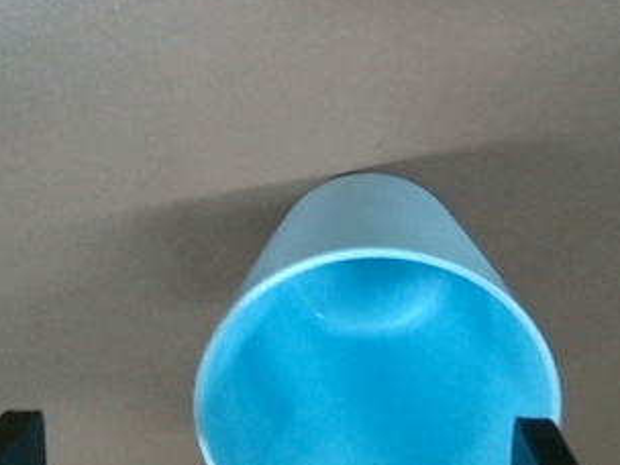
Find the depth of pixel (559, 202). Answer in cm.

About 24.1 centimeters.

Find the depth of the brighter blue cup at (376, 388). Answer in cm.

About 23.5 centimeters.

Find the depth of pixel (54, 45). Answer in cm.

About 22.4 centimeters.

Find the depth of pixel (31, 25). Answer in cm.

About 22.2 centimeters.

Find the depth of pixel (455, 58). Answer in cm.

About 22.4 centimeters.

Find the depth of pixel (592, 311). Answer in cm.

About 25.5 centimeters.

